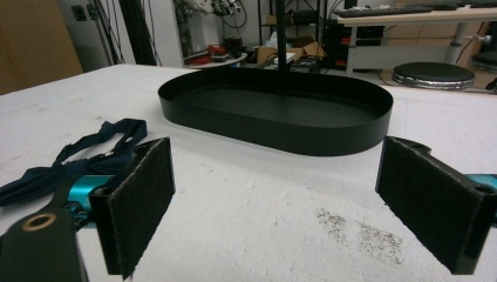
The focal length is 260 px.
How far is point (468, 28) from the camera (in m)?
1.626
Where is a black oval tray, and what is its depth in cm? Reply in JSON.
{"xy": [304, 114], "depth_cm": 31.2}
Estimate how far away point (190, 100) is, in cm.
38.3
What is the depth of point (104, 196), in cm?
6.4
